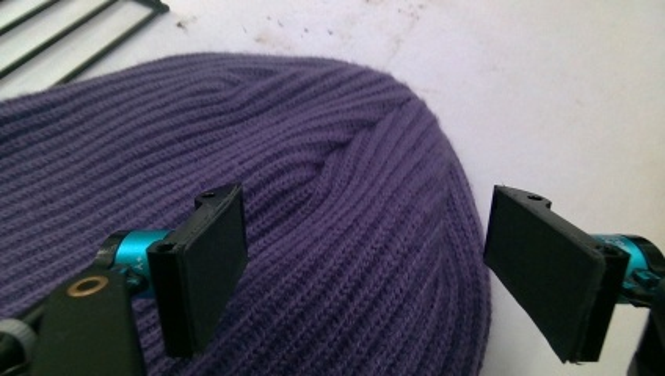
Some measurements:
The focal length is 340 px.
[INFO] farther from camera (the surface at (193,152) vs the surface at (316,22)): surface at (316,22)
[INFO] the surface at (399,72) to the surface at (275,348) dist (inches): 5.8
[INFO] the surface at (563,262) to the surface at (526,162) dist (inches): 3.7
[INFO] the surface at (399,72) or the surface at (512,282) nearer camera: surface at (512,282)
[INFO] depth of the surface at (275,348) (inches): 3.3
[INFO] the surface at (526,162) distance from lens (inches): 6.0
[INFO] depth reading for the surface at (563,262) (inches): 2.8
